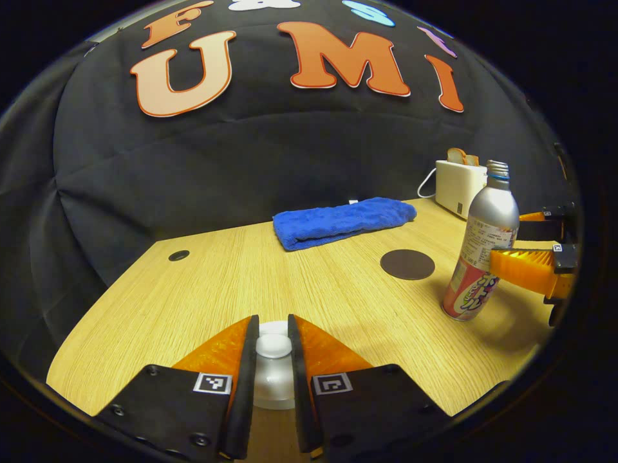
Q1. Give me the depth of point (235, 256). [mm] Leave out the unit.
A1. 421

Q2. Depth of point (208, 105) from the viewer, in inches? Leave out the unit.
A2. 14.9

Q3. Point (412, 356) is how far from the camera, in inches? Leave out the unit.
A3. 6.1

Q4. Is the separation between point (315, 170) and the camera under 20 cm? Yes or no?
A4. No.

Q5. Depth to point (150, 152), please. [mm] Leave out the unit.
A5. 390

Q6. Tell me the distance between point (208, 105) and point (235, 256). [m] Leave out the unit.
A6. 0.438

